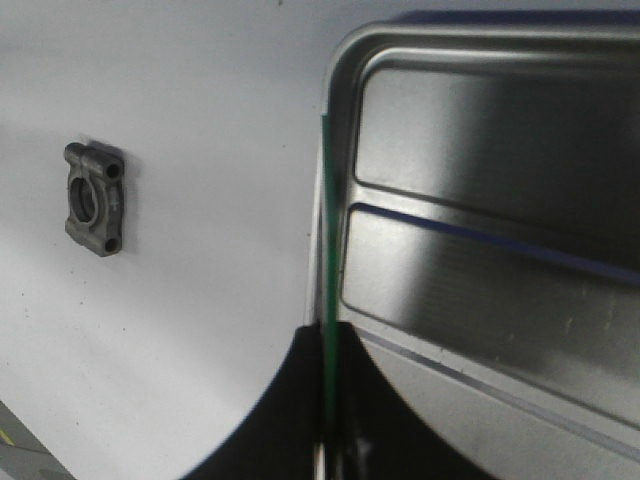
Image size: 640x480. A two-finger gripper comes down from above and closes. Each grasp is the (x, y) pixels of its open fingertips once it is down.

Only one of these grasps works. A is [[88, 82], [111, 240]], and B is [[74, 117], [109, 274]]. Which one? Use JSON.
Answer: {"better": "B", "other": "finger_hits_object"}

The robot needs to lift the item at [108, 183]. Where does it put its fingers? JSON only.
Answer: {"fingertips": [[103, 272], [108, 120]]}

